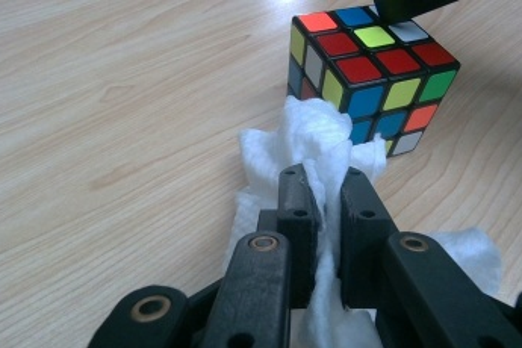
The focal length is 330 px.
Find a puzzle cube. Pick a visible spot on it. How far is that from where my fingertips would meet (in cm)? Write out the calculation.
Where the fingertips would meet: at (317, 203), depth ≈ 11.4 cm
Puzzle cube: at (368, 64), depth ≈ 13.5 cm
Forward = object depth - fingertip depth = 13.5 - 11.4 = 2.1 cm
Right of the fingertips ≈ 2.3 cm
Down from the fingertips ≈ -5.6 cm
Straight-line distance = √(forward² + right² + down²) = √(2.1² + 2.3² + (-5.6)²) = 6.4 cm
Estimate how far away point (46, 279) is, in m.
0.13
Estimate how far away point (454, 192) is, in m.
0.17
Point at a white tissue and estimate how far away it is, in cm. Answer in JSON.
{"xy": [335, 335], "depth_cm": 8.1}
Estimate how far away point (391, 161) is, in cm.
17.8
